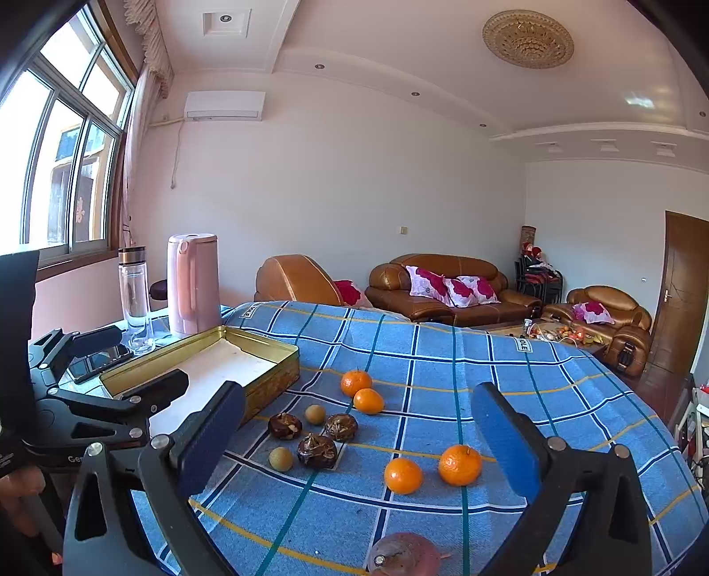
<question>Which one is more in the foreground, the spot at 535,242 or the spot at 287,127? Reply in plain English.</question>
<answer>Of the spot at 535,242 and the spot at 287,127, the one in front from the camera's view is the spot at 287,127.</answer>
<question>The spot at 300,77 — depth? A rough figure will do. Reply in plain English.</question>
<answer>The spot at 300,77 has a depth from the camera of 2.1 meters.</answer>
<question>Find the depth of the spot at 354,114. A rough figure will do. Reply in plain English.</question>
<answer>The spot at 354,114 is at a depth of 2.5 meters.</answer>
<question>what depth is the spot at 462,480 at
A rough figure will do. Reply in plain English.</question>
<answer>The spot at 462,480 lies at roughly 0.2 meters from the camera.</answer>
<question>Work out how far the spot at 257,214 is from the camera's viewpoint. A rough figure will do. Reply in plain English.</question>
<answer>The photo places the spot at 257,214 at a depth of 2.4 meters.</answer>
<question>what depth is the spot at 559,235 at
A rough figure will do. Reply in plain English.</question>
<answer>From the viewpoint of this photo, the spot at 559,235 is 3.3 meters away.</answer>
